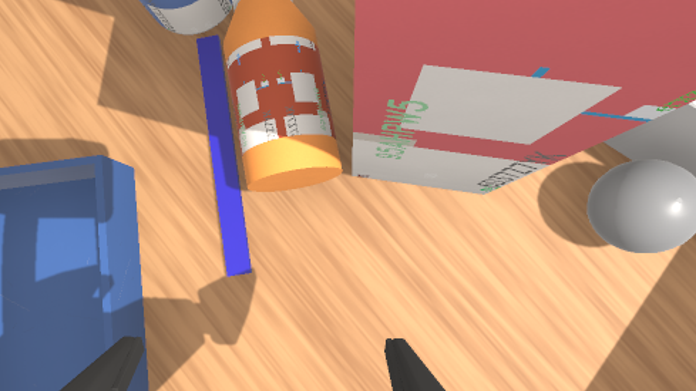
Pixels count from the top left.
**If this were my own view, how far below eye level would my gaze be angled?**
Roughly 82°

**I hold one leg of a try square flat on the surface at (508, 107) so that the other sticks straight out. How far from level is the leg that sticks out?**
Roughly 0°

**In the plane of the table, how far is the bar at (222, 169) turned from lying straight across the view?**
Roughly 81°

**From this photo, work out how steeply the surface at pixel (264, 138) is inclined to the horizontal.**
Roughly 21°

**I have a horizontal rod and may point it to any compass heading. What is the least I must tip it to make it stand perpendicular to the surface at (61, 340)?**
Roughly 90°

